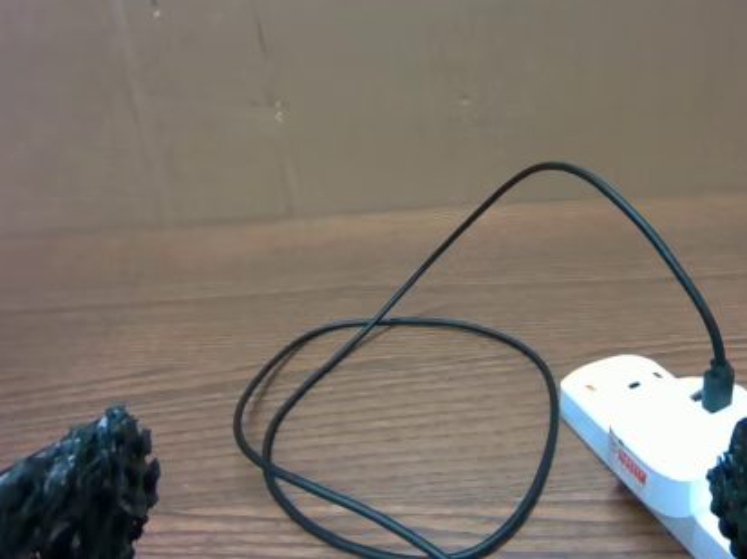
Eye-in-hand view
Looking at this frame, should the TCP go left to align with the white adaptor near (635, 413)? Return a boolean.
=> False
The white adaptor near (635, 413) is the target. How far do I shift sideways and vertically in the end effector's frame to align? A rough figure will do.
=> Right by 9 cm, down by 11 cm
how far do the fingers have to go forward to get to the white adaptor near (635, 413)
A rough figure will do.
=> 13 cm
